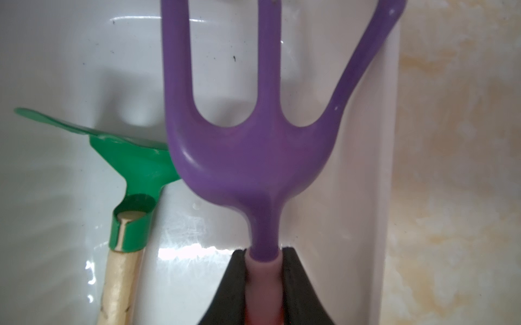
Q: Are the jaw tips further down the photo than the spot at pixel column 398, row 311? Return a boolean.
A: False.
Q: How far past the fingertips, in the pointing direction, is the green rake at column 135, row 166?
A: About 2.3 cm.
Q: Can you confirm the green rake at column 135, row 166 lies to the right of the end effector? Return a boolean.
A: False
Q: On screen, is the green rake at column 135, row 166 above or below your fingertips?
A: Above.
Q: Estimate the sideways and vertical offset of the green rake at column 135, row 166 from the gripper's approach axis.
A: Left 6.9 cm and up 4.1 cm.
